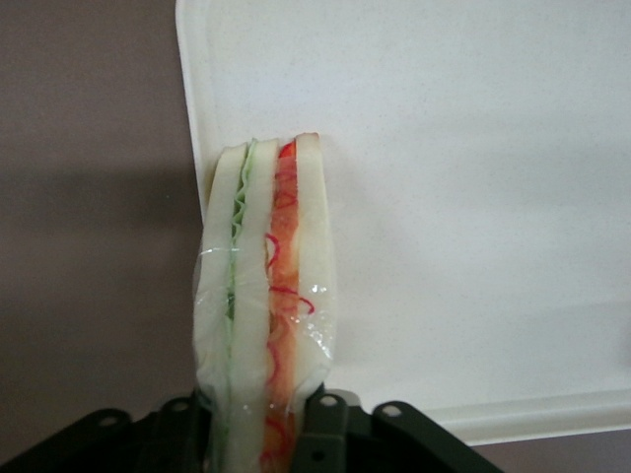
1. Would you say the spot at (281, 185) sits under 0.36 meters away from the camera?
yes
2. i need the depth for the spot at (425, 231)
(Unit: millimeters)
207 millimeters
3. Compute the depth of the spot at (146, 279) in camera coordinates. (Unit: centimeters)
20.4 centimeters
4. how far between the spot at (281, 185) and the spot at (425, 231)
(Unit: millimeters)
91 millimeters
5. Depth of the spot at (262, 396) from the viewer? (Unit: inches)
4.4 inches
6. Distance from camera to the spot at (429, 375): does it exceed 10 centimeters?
yes
